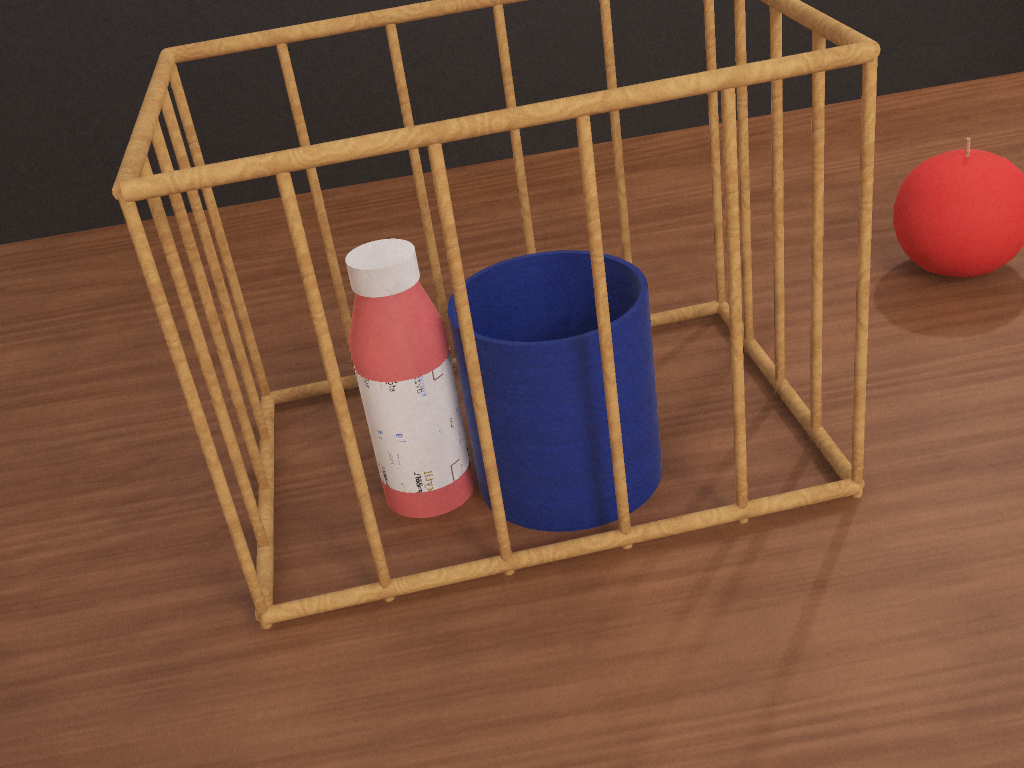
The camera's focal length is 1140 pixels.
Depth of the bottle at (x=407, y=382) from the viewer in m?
0.496m.
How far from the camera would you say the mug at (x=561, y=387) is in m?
0.473m.
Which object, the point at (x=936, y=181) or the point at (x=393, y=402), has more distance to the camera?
The point at (x=936, y=181).
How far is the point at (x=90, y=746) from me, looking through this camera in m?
0.440m.
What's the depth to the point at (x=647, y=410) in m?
0.505m.
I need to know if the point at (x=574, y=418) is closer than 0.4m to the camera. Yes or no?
No.
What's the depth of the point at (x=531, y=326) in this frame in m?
0.553m.
